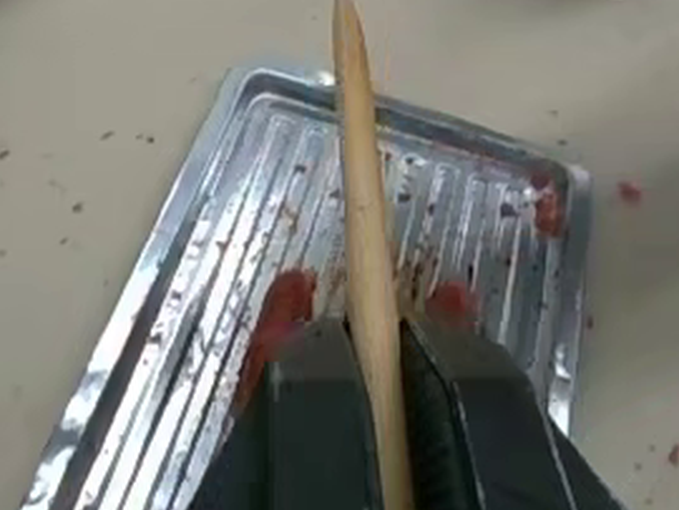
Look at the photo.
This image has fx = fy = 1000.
Prompt: From the camera, how far is pixel [624, 164]? A rough figure will do. Tell me briefly.
Response: That's 370mm.

Prompt: Let me know the depth of pixel [11, 443]. A rough figure will do. Tell me briefly.
Response: 266mm or so.

Prompt: How far does pixel [544, 380] lie from the point of view of this shot? A rough figure will do. Tell me briefly.
Response: Estimated at 293mm.

Prompt: Depth of pixel [315, 275] from the viewer? A rough figure will do. Tell me briefly.
Response: The camera is 310mm from pixel [315, 275].

Prompt: How far is pixel [365, 249] from pixel [624, 164]? A rough figure will do. Tell me briefly.
Response: Around 285mm, point to point.

Prompt: Pixel [393, 448] and pixel [121, 249]: which is further from the camera? Tell me briefly.
Response: I'd go with pixel [121, 249].

Prompt: What's the z-distance of pixel [365, 249] from the camera? A rough figure will do. Tell me briefly.
Response: That's 106mm.

Prompt: Roughly how far is pixel [393, 448] from pixel [11, 443] in the actual scene? A rough figure will do. Tell me briefly.
Response: 211mm

